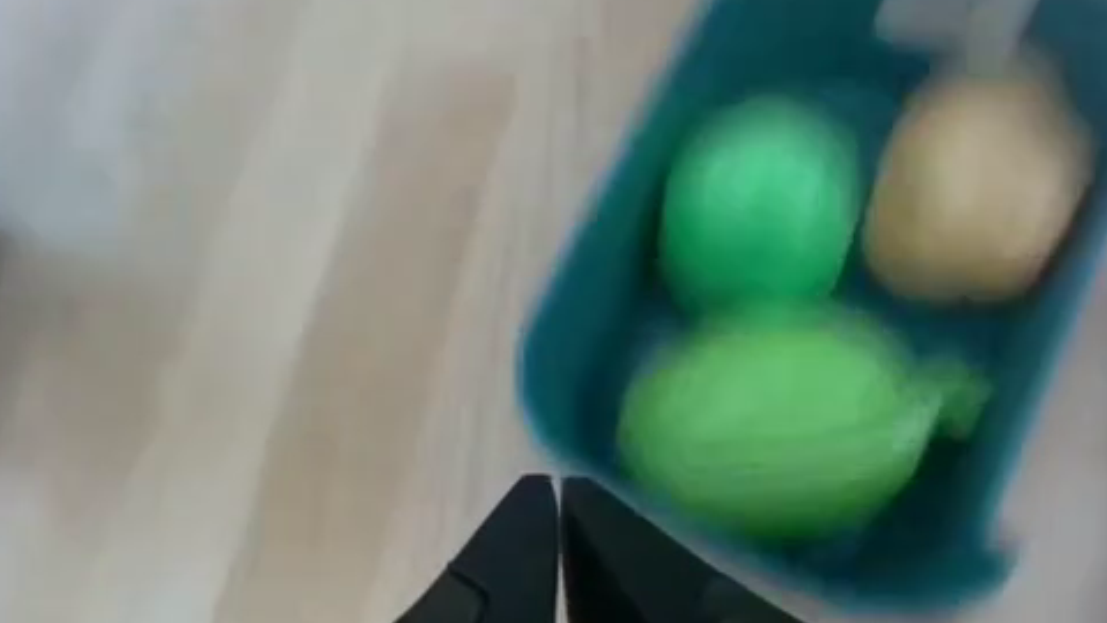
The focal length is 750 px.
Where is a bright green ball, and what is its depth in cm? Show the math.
Position in the image: (759, 213)
Edge pixels: (665, 204), (859, 204)
Size in the image = 859 - 665 = 194 px
True size ≈ 4.3 cm
Distance = focal length · true size / size in the image = 750 · 4.3 / 194 = 16.6 cm
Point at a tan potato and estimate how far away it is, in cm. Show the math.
Position in the image: (985, 162)
Edge pixels: (929, 299), (1031, 61)
Size in the image = √((1031 - 929)² + (299 - 61)²) = 259 px
True size ≈ 5.7 cm
Distance = focal length · true size / size in the image = 750 · 5.7 / 259 = 16.5 cm
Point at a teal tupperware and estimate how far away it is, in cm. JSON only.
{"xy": [780, 40], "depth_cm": 19.1}
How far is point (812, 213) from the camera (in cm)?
16.3
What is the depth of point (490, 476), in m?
0.21
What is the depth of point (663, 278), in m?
0.20
